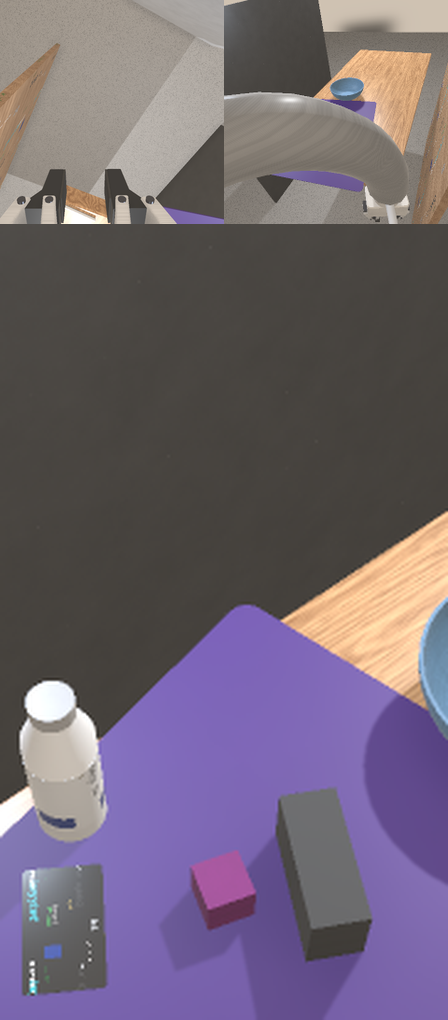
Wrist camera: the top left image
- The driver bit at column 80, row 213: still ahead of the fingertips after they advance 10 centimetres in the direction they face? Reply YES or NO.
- NO
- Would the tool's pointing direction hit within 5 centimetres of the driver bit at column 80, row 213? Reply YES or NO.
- NO
